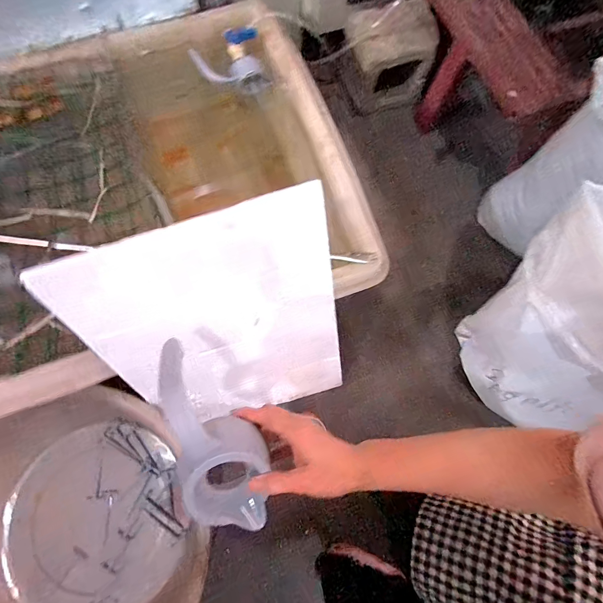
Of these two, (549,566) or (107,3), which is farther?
(107,3)

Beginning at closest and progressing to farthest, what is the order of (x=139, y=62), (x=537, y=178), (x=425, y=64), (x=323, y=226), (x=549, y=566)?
(x=549, y=566), (x=323, y=226), (x=537, y=178), (x=139, y=62), (x=425, y=64)

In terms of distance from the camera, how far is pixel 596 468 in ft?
0.868

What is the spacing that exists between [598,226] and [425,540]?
0.495 meters

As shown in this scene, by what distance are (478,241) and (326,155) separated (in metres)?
0.474

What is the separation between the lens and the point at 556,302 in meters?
0.546

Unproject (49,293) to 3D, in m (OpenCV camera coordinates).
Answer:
(-0.332, -0.011, 0.453)

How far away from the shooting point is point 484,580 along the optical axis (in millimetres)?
353

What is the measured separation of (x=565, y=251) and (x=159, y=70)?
0.971 metres

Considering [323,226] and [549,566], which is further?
[323,226]

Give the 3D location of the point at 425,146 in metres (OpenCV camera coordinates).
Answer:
(0.369, -0.460, 1.021)

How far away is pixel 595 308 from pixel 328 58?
95.9 centimetres

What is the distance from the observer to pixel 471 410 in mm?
822

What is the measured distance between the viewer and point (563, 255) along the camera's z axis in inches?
21.41

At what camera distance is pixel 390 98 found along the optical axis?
40.11 inches

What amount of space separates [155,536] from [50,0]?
127.1cm

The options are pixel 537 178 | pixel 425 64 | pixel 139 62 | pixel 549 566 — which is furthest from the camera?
pixel 425 64

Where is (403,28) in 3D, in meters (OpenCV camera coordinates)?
(0.273, -0.731, 0.921)

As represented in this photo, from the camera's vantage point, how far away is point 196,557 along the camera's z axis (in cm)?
63.2

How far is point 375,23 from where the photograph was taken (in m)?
0.937

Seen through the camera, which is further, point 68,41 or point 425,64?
point 425,64

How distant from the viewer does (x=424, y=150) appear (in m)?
1.029

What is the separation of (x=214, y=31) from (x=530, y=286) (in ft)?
3.129
